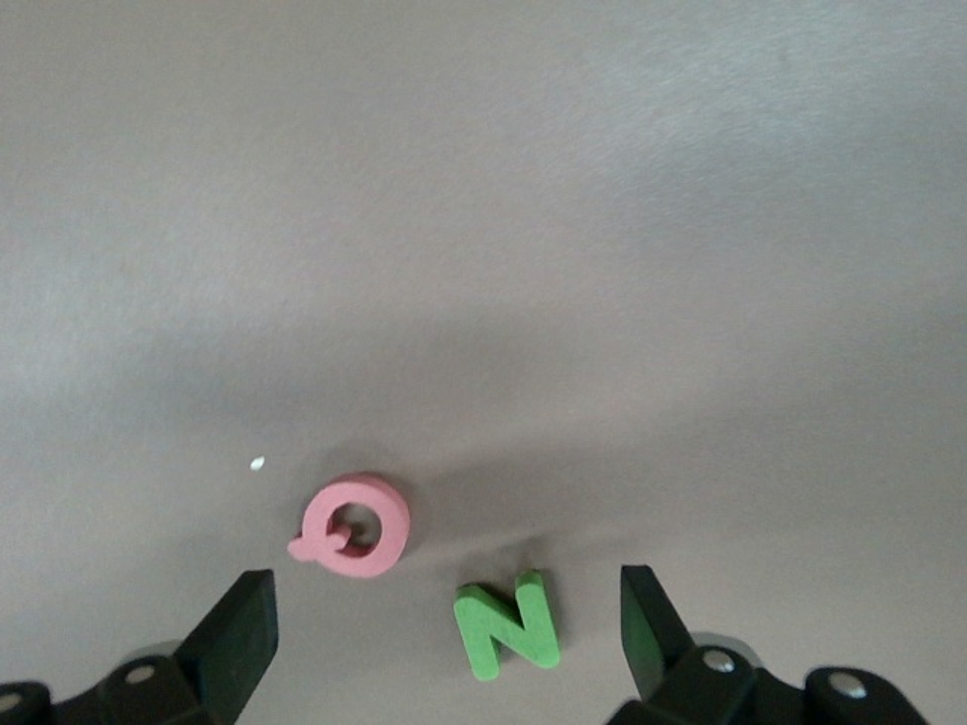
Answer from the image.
* **the small green letter lateral displacement from the gripper axis:** right: 1 cm
* **the small green letter approach depth from the gripper tips:** 2 cm
